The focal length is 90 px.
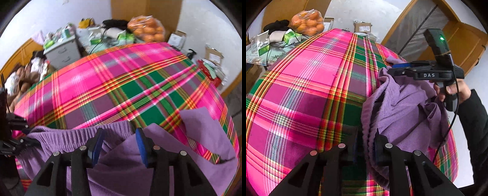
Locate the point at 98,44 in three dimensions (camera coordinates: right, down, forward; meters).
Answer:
(-0.155, -0.438, 0.549)

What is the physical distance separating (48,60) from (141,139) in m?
1.265

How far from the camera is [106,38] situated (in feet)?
1.994

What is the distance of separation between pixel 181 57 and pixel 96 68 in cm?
33.8

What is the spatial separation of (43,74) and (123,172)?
1070mm

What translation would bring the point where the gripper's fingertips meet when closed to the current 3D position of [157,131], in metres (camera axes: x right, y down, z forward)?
(0.061, 0.006, 0.012)

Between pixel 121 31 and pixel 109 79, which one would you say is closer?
pixel 109 79

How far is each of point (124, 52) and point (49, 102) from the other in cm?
27.2

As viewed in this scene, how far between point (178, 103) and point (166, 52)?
0.237 meters

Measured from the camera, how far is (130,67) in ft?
0.769

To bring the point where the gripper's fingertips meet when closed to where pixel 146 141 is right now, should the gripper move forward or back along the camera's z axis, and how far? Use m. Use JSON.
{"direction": "back", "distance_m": 0.043}

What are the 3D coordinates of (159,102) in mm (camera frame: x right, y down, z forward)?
(82, -8, 183)

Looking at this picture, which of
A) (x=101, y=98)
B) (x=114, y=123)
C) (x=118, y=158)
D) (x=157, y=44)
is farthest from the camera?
(x=157, y=44)

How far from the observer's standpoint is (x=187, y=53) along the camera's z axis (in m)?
0.774

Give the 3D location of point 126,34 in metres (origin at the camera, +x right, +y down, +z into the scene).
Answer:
(0.041, -0.483, 0.495)

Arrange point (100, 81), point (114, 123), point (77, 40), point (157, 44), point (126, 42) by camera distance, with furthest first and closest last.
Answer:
1. point (77, 40)
2. point (126, 42)
3. point (157, 44)
4. point (100, 81)
5. point (114, 123)

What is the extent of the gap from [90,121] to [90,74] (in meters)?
0.127

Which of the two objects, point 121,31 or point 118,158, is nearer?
point 118,158

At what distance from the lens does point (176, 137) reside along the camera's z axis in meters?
0.146

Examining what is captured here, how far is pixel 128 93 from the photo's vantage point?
7.63 inches

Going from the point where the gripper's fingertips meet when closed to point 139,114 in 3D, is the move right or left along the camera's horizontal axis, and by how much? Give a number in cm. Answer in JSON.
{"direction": "right", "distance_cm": 3.5}

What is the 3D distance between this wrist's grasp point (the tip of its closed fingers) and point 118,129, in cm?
2.2

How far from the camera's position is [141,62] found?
24.5 centimetres

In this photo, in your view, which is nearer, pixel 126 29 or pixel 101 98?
pixel 101 98

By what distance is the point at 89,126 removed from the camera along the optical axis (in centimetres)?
16.4

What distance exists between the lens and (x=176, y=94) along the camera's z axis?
0.193 metres

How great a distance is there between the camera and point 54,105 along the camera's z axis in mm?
186
